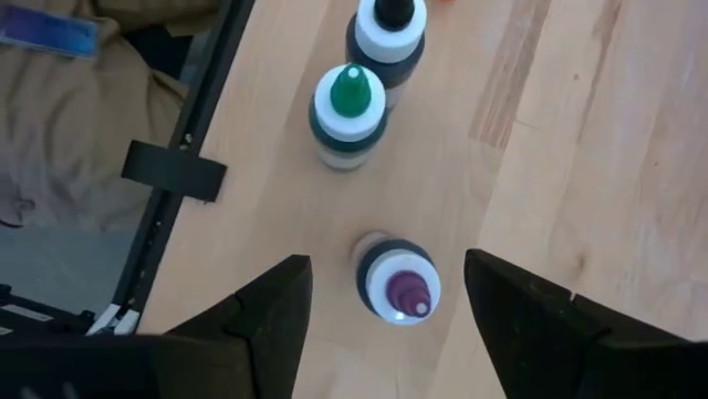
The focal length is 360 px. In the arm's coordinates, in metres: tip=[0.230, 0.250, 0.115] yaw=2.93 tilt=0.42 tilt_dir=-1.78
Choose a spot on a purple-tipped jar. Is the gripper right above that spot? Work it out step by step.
Purple-tipped jar: pixel (399, 282)
Where the gripper would land: (384, 255)
Offset right in the picture ≈ 0.005 m
Offset up in the picture ≈ -0.009 m
Picture right, in the arm's axes = (cos(yaw), sin(yaw)) = (cos(2.93), sin(2.93)) = (-0.978, 0.210)
Picture up, in the arm's axes = (-sin(yaw), cos(yaw)) = (-0.210, -0.978)
Move = offset right × picture right + offset up × picture up = 0.005 × (-0.978, 0.210) + (-0.009) × (-0.210, -0.978) = (-0.003, 0.010) m
Goal = tip + move = (0.230, 0.250) + (-0.003, 0.010) = (0.227, 0.260) m
Length of the move = √((-0.003)² + 0.010²) = 0.010 m
Lined up (within 0.02 m)? 0.010 < 0.02, so yes
